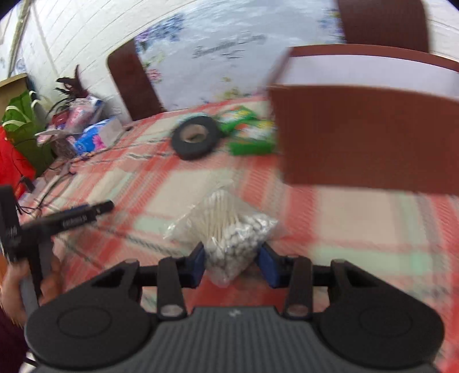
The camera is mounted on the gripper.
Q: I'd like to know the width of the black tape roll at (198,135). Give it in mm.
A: 73 mm
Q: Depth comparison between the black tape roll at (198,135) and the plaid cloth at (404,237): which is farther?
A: the black tape roll
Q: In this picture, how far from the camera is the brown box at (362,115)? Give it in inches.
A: 4.9 in
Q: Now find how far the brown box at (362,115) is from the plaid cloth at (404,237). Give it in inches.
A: 4.0 in
